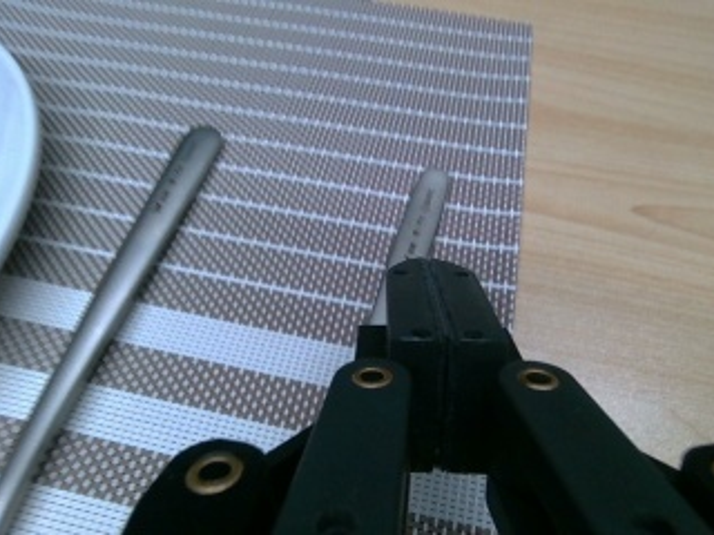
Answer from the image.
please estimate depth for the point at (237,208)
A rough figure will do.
about 146mm
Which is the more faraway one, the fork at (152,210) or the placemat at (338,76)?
the placemat
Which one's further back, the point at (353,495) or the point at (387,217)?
the point at (387,217)
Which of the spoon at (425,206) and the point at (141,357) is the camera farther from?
the spoon at (425,206)
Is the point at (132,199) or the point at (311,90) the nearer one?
the point at (132,199)
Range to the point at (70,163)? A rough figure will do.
about 157mm
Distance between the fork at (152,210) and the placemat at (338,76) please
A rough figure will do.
about 82mm
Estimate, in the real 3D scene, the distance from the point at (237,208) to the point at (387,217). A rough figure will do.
about 44mm
